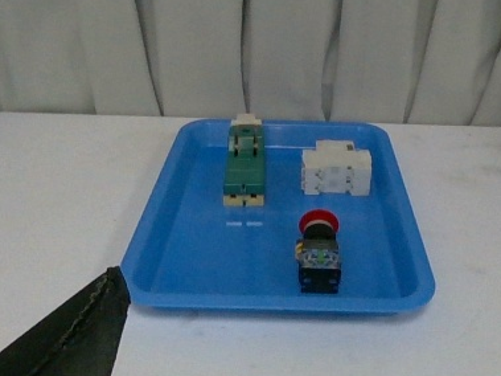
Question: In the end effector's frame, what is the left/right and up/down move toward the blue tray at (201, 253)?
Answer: 8.8 cm to the left, 25.8 cm down

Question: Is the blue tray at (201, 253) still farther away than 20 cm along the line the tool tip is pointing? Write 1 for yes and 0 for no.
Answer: 1

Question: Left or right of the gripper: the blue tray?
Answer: left

